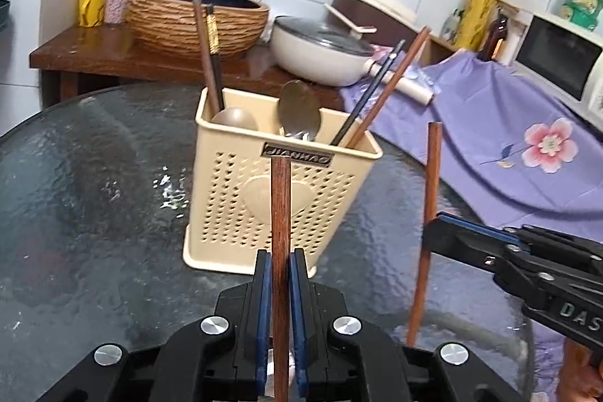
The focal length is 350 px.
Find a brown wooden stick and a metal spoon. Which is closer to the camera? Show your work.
Brown wooden stick: pixel (434, 132), depth ≈ 16.6 cm
Metal spoon: pixel (300, 104), depth ≈ 28.4 cm
Compare the depths: 16.6 < 28.4
Closer: brown wooden stick
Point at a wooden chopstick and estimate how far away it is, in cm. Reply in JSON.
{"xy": [281, 168], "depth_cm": 11.9}
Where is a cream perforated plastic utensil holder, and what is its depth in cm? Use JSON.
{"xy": [227, 229], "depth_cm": 29.5}
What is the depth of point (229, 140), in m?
0.240
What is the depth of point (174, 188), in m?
0.406
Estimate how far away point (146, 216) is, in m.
0.356
